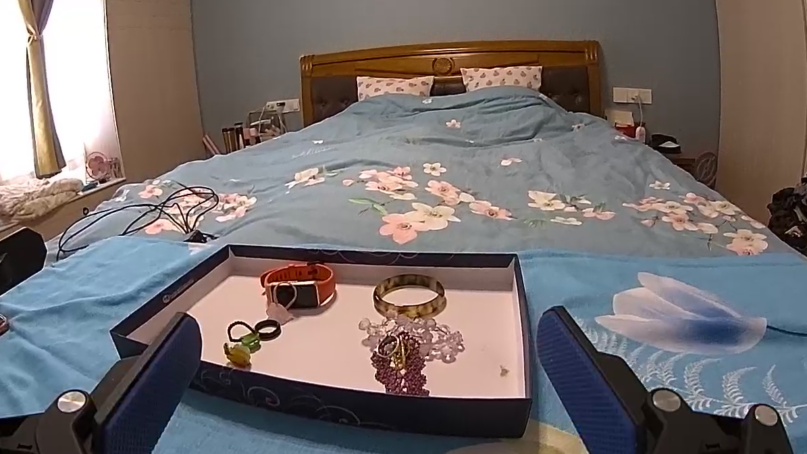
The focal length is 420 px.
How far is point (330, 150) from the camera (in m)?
1.288
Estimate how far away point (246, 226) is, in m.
0.724
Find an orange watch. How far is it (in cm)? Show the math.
Position in the image: (298, 286)
Edges: (263, 288), (335, 284)
Apparent span = sqrt((335 - 263)**2 + (288 - 284)**2) = 72 px
Actual span ~ 6.4 cm
Distance from the camera = focal length * actual span / apparent span = 420 * 6.4 / 72 = 37.3 cm
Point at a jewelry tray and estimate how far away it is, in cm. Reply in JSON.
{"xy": [317, 371], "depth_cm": 27.2}
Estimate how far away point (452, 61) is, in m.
2.220
